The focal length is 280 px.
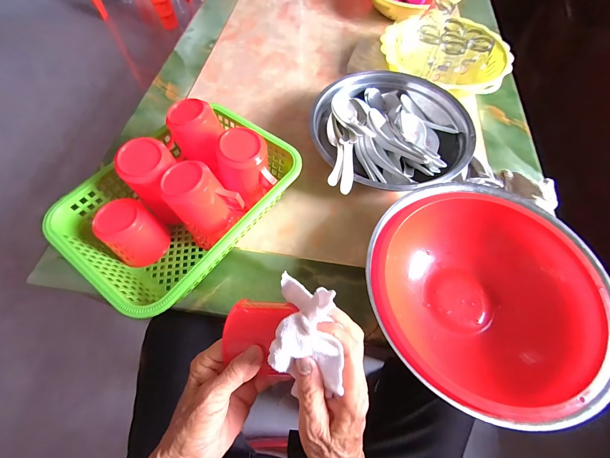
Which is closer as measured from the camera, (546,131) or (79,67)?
(546,131)

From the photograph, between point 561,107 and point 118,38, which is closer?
point 561,107

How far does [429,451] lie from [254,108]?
0.627 metres

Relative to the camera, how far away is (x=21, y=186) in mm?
1074

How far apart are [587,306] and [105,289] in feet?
1.769

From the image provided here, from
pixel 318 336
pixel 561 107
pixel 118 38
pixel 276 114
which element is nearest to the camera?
pixel 318 336

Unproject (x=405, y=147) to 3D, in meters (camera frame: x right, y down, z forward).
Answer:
(0.154, -0.125, 0.434)

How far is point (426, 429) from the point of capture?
1.255 feet

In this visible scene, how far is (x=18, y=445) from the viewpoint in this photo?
710 millimetres

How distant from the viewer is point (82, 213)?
39.1cm

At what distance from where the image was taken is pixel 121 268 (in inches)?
15.20

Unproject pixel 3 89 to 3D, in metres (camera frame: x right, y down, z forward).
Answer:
(-1.395, -0.644, 1.306)

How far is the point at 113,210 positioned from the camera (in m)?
0.363

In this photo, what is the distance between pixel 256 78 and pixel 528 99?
1234 mm

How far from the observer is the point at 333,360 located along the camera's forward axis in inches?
8.59

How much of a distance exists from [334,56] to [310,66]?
0.214ft

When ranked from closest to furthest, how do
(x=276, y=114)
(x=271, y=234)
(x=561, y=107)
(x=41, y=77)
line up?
(x=271, y=234) < (x=276, y=114) < (x=561, y=107) < (x=41, y=77)

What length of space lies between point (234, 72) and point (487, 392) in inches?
27.95

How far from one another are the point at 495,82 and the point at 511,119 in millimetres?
101

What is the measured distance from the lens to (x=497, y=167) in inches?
19.81

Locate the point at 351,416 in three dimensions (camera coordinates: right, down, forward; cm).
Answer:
(3.6, 14.3, 21.7)

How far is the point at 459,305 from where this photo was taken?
1.249ft

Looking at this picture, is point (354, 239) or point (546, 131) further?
point (546, 131)
